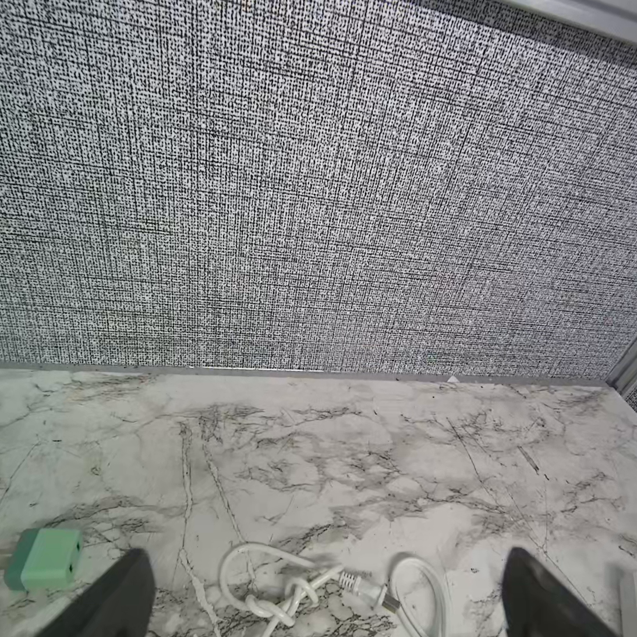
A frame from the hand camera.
To line the gripper up with the mint green plug, it needs to move 228 mm left.
The forward distance from the fingertips along the approach axis to the mint green plug is 150 mm.
